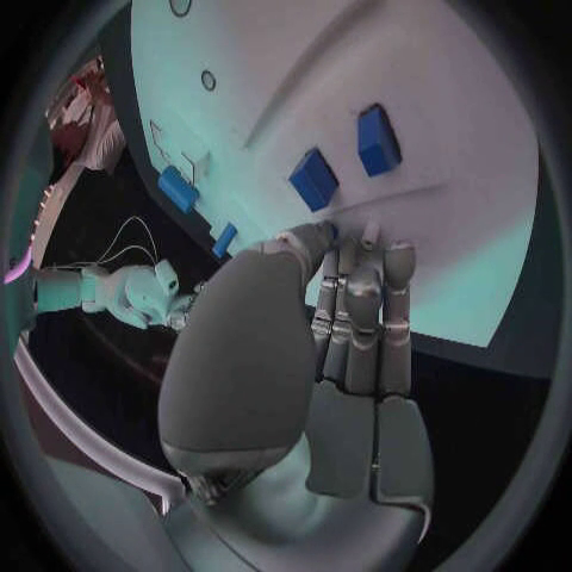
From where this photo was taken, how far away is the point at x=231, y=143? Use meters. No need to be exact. 0.10 meters
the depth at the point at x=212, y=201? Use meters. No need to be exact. 0.21 meters
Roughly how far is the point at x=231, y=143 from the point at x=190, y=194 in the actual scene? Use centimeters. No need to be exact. 13 centimeters
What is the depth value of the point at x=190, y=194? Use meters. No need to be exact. 0.19 meters
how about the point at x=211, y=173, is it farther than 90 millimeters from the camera yes
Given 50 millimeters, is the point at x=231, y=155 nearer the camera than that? no
